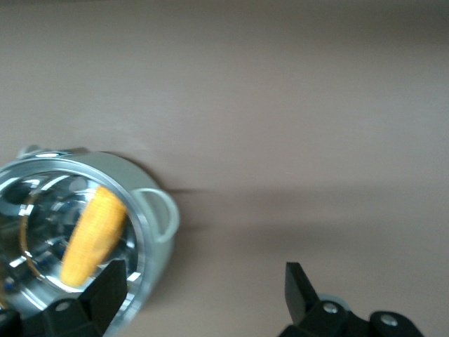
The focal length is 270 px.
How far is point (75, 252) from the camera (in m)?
0.380
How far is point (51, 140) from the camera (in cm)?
44.2
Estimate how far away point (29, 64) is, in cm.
43.4
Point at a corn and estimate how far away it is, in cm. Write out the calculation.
Location: (100, 225)
Opposite edges: (74, 229), (111, 251)
Size in the image = √((111 − 74)² + (251 − 229)²) = 43 px
Physical size ≈ 6.1 cm
Distance from the camera = focal length × physical size ÷ size in the image = 270 × 6.1 ÷ 43 = 38.3 cm
